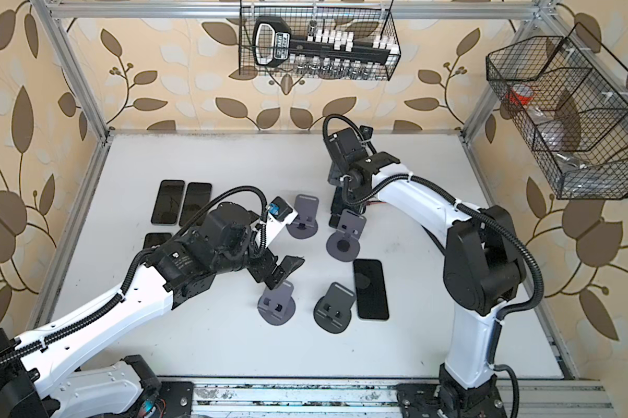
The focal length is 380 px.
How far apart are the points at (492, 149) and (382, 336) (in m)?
0.695
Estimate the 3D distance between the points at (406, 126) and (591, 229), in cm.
56.1
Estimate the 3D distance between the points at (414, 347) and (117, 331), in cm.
65.8
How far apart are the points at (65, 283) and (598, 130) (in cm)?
118.6
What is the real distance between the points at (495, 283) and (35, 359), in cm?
57.2
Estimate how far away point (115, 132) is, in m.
1.262
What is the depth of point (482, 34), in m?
1.004
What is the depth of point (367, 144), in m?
0.840
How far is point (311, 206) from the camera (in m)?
0.951
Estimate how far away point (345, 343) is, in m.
0.843
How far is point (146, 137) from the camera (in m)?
1.230
